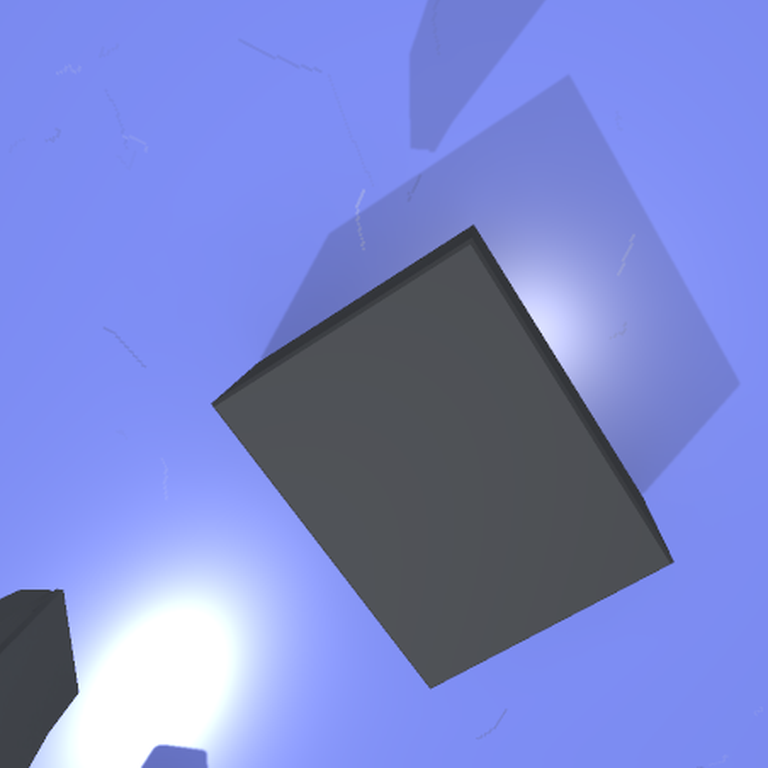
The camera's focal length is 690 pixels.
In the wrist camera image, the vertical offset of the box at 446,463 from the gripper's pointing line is 0.4 inches up.
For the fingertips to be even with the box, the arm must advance 1.7 inches.
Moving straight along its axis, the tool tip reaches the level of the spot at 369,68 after 2.9 inches.
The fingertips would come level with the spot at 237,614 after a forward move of 3.0 inches.
